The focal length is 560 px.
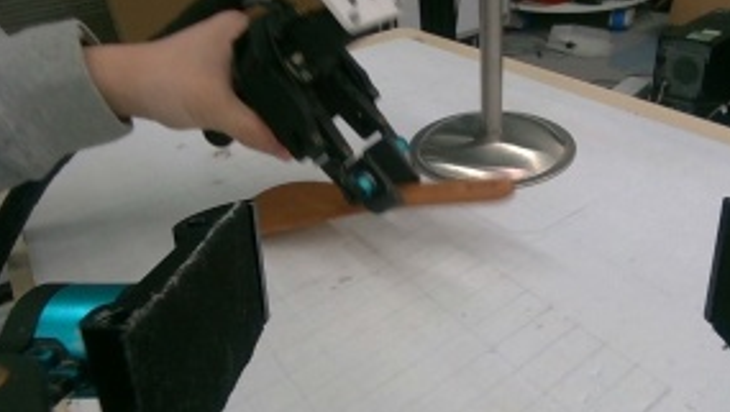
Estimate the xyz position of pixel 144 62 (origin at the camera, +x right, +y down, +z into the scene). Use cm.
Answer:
(-12.6, -8.3, 33.7)

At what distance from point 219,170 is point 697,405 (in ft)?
1.366

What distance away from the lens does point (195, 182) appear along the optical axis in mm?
506

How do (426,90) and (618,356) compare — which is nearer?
(618,356)

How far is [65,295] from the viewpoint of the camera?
76 millimetres

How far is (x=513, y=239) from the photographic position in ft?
1.230

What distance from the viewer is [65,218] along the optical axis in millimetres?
480

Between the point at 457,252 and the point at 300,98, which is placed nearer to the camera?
the point at 300,98

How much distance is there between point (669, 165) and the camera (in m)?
0.428

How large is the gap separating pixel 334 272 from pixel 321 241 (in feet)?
0.120

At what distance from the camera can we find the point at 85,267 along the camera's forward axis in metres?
0.417

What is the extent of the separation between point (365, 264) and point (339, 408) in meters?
0.113

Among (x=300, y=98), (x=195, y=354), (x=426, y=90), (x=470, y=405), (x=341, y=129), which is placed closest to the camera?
(x=195, y=354)

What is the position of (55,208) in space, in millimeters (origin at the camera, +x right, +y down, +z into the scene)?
(-258, 2, 497)

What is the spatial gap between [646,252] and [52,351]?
35.0 centimetres

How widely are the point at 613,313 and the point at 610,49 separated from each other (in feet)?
8.750

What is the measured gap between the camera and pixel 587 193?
1.341ft

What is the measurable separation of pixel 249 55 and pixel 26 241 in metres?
0.265

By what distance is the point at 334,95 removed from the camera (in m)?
0.366

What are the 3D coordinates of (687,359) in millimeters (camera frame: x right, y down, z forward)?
(166, 79, 269)

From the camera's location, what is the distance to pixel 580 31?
9.411 ft

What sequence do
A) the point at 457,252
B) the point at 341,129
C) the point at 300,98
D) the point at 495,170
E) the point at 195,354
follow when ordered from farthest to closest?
the point at 341,129 > the point at 495,170 > the point at 457,252 > the point at 300,98 > the point at 195,354

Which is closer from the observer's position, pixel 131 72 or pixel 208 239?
pixel 208 239
